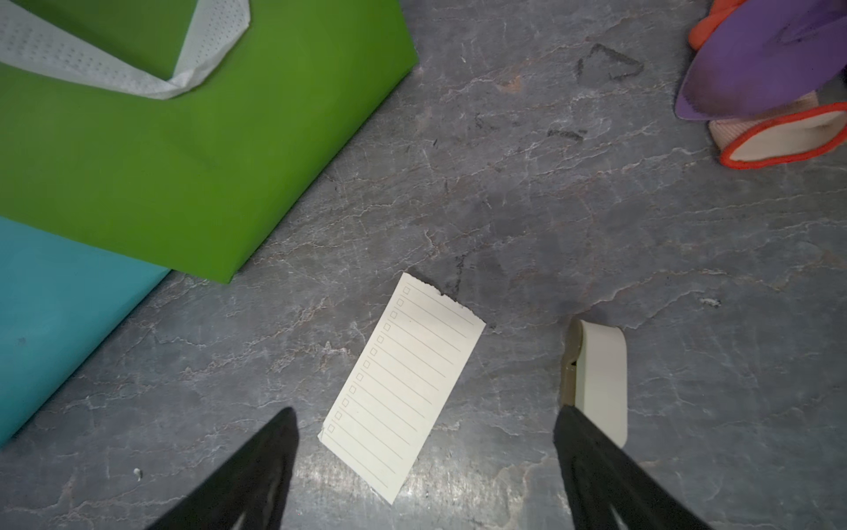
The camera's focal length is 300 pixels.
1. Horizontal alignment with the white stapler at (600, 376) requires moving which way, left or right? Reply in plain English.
Right, as far as I can tell.
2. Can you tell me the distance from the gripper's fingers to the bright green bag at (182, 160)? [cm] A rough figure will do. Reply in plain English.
Distance is 19 centimetres.
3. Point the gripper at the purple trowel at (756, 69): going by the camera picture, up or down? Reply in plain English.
It has to go up to point at the purple trowel at (756, 69).
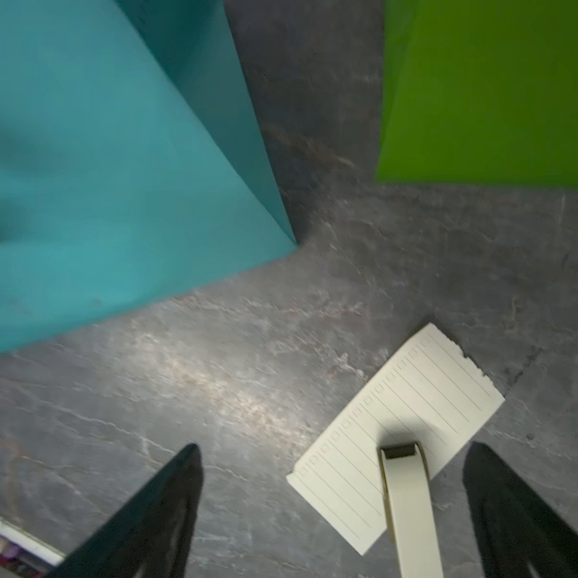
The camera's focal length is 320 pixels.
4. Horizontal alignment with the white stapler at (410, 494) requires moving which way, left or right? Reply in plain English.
Right, as far as I can tell.
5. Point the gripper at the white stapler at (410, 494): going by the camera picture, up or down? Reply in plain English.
It has to go down to point at the white stapler at (410, 494).
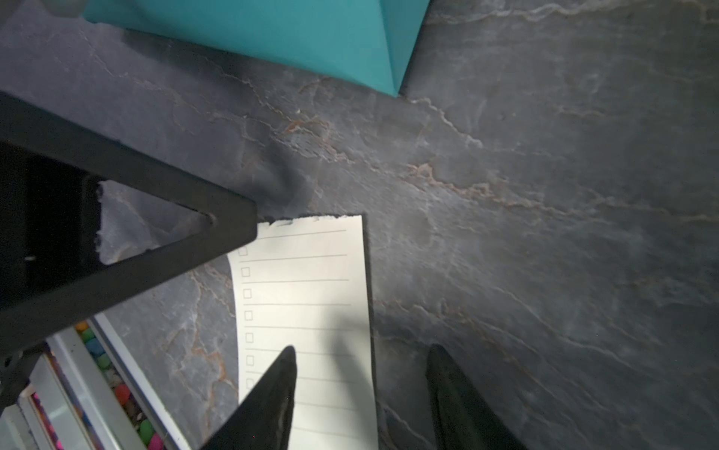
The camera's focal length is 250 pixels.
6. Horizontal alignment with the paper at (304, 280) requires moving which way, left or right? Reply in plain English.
Left, as far as I can tell.
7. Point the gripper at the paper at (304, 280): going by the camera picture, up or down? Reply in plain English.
It has to go up to point at the paper at (304, 280).
